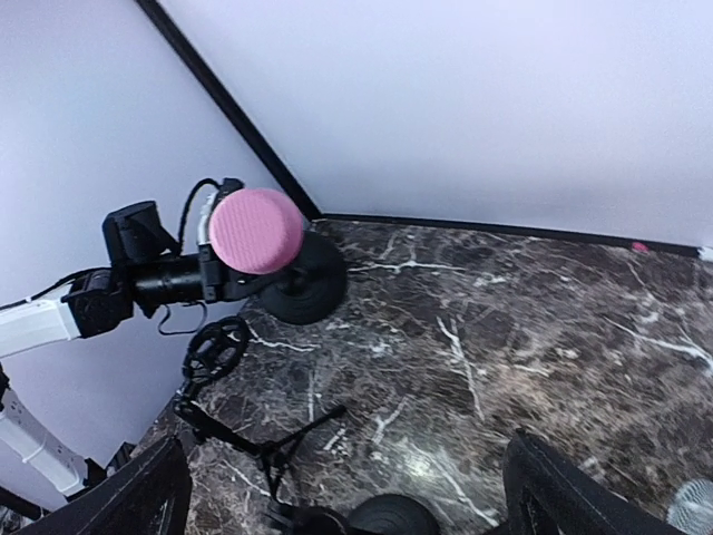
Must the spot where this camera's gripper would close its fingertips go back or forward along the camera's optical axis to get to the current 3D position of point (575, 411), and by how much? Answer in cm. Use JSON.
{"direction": "forward", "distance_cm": 23.4}

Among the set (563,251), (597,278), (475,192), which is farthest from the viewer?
(475,192)

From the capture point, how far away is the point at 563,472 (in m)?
0.068

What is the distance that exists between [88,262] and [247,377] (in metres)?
0.390

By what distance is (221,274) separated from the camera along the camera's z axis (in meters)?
0.396

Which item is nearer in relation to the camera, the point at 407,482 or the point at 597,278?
the point at 407,482

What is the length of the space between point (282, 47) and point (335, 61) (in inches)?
4.30

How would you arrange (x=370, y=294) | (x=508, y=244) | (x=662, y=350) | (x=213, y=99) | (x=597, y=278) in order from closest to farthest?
(x=662, y=350), (x=597, y=278), (x=508, y=244), (x=370, y=294), (x=213, y=99)

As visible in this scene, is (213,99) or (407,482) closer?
(407,482)

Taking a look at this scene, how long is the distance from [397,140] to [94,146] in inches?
22.64

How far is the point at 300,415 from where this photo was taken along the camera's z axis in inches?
20.71

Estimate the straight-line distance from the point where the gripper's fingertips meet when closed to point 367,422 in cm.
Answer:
39.7

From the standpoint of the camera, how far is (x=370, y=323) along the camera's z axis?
1.909 ft

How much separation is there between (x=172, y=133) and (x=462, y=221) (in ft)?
1.998

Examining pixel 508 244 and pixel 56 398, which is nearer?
pixel 508 244

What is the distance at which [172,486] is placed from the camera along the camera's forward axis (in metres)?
0.083

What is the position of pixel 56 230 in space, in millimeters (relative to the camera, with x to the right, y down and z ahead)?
(-554, -73, 582)

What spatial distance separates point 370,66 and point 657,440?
578 millimetres

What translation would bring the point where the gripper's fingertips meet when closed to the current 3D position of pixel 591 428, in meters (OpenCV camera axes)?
(0.245, 0.109, 0.213)

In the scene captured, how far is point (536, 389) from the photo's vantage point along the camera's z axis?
37.1 cm

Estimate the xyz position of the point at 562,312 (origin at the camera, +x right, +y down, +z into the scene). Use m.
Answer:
(0.263, 0.054, 0.414)

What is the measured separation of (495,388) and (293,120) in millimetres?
597

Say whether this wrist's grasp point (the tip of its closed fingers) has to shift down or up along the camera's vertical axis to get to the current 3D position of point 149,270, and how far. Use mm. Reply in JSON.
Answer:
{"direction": "up", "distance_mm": 50}

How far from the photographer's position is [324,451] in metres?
0.461

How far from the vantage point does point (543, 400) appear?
358 millimetres

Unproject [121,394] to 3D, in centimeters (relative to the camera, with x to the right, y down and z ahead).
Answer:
(-48.5, 27.1, 69.8)

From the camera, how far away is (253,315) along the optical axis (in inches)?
30.29
